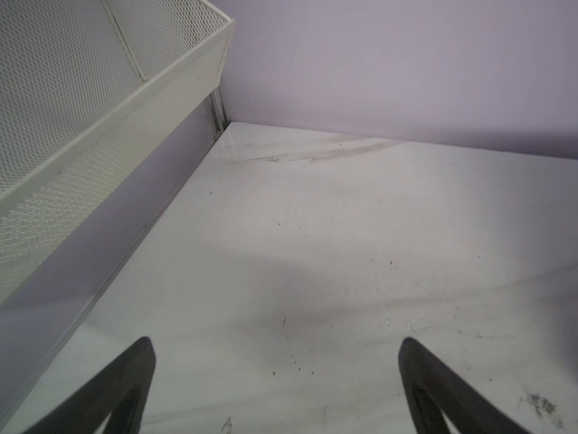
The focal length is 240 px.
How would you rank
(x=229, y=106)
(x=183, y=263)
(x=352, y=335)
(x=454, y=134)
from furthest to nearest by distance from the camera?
1. (x=229, y=106)
2. (x=454, y=134)
3. (x=183, y=263)
4. (x=352, y=335)

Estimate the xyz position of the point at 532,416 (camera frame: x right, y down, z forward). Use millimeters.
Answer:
(180, 139, 189)

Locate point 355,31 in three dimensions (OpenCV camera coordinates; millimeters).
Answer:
(96, -253, 355)

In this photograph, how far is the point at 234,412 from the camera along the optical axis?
0.644 feet

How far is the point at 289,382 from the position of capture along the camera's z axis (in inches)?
8.17

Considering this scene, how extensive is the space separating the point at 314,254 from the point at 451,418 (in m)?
0.212

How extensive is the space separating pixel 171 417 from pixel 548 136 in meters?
0.573

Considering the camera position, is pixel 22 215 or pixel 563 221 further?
pixel 563 221

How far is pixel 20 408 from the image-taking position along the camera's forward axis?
20.3cm

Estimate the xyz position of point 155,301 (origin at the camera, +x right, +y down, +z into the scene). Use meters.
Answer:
(-0.143, 0.085, 0.255)

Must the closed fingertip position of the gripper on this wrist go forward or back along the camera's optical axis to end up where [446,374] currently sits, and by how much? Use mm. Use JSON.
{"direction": "back", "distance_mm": 19}

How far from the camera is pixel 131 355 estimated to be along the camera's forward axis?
80 millimetres

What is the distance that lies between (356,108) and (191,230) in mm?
331

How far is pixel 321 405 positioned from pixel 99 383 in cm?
18.0

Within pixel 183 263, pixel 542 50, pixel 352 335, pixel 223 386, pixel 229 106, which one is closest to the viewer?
pixel 223 386

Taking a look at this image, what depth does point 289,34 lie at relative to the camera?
382 mm

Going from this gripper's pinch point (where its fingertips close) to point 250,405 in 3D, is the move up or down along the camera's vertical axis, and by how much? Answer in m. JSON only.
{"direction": "down", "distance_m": 0.095}

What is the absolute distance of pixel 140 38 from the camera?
0.249 metres

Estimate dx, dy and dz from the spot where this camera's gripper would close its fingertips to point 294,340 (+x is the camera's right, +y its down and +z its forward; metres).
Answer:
(0.009, 0.058, 0.132)

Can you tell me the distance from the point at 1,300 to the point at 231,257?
7.23 inches

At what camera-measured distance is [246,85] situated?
0.458 metres

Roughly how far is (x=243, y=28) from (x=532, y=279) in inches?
19.49

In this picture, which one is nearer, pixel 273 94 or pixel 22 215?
pixel 22 215

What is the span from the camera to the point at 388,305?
9.56 inches

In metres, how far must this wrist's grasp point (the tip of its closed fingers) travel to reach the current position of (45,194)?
0.124

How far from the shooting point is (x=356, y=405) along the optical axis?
0.196 meters

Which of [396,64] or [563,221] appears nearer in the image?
[563,221]
